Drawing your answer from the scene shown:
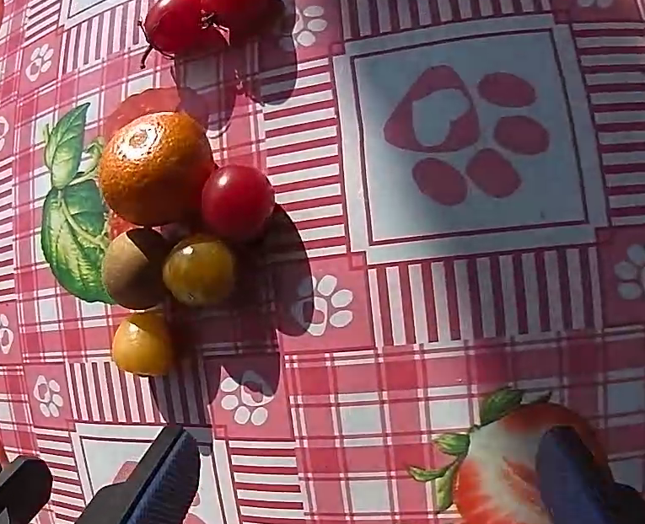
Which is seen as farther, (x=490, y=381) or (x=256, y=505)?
(x=256, y=505)

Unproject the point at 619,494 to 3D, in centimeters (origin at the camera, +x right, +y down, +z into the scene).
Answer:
(5.4, 4.2, 7.7)

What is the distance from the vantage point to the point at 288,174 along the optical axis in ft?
0.534

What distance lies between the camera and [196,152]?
15.0 cm

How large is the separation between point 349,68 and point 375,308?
7.6 centimetres

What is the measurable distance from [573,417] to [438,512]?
0.168 ft

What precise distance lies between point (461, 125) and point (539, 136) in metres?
0.023

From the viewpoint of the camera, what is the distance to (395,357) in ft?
0.494

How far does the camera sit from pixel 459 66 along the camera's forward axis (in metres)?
0.147

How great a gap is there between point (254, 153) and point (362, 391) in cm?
8.3

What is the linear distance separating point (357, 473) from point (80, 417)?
0.115 meters

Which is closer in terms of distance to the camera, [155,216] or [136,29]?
[155,216]

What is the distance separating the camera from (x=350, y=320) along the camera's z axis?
0.155 metres

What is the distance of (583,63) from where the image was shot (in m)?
0.135

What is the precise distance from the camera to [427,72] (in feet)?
0.492

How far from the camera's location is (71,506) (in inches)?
7.51

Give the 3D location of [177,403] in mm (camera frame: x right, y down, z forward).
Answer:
(-52, 49, 174)

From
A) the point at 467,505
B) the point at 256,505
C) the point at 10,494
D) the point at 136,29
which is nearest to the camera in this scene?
the point at 10,494

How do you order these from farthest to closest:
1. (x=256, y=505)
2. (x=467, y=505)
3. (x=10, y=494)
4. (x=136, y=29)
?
(x=136, y=29)
(x=256, y=505)
(x=467, y=505)
(x=10, y=494)

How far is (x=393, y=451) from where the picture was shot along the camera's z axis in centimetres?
15.0

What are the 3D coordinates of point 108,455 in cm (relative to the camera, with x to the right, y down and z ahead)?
(-8.6, 7.5, 18.3)

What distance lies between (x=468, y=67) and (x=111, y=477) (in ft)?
0.644

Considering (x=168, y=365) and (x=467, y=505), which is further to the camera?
(x=168, y=365)
